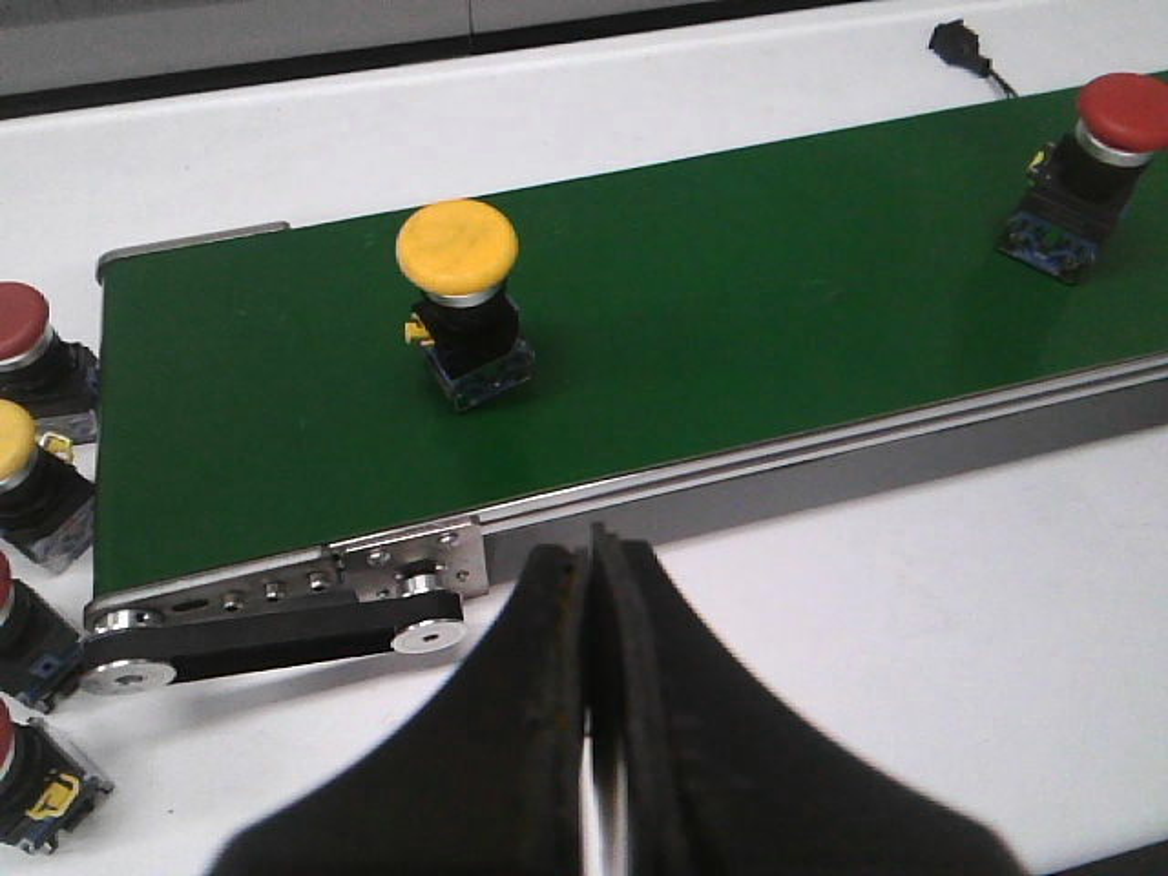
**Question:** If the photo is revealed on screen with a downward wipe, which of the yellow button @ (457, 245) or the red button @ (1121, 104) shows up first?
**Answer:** the red button

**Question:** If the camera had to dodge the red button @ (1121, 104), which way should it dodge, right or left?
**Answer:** left

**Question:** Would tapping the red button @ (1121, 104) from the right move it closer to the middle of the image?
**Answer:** yes

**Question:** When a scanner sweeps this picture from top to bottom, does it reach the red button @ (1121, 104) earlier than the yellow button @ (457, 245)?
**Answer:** yes

